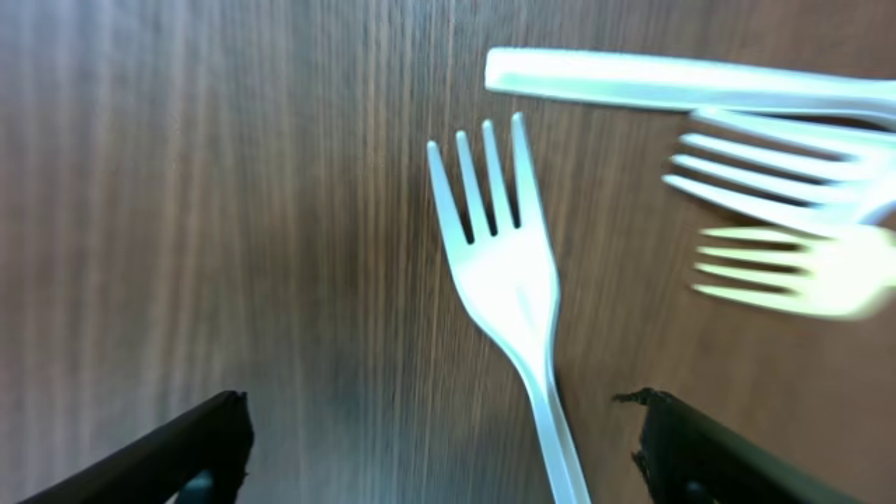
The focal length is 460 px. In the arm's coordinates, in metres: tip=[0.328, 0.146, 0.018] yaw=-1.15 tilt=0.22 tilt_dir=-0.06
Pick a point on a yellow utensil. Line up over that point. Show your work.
Yellow utensil: pixel (842, 280)
Spot straight below the gripper: (432, 341)
Gap right in the picture ≈ 0.115 m
Gap up in the picture ≈ 0.017 m
Picture right, in the arm's axes = (cos(yaw), sin(yaw)) = (cos(-1.15), sin(-1.15)) = (0.408, -0.913)
Picture up, in the arm's axes = (-sin(yaw), cos(yaw)) = (0.913, 0.408)
Move = gap right · picture right + gap up · picture up = 0.115 · (0.408, -0.913) + 0.017 · (0.913, 0.408) = (0.062, -0.098) m
Target = tip + move = (0.328, 0.146) + (0.062, -0.098) = (0.390, 0.048) m
Distance to move = √(0.062² + (-0.098)²) = 0.116 m
Already lined up (within 0.02 m)? 0.116 ≥ 0.02, so no
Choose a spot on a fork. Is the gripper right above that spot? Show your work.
Fork: pixel (501, 265)
Spot straight below the gripper: (432, 341)
Gap right in the picture ≈ 0.019 m
Gap up in the picture ≈ 0.022 m
Picture right, in the arm's axes = (cos(yaw), sin(yaw)) = (cos(-1.15), sin(-1.15)) = (0.408, -0.913)
Picture up, in the arm's axes = (-sin(yaw), cos(yaw)) = (0.913, 0.408)
Move = gap right · picture right + gap up · picture up = 0.019 · (0.408, -0.913) + 0.022 · (0.913, 0.408) = (0.028, -0.008) m
Target = tip + move = (0.328, 0.146) + (0.028, -0.008) = (0.356, 0.138) m
Distance to move = √(0.028² + (-0.008)²) = 0.029 m
Lined up (within 0.02 m)? 0.029 ≥ 0.02, so no
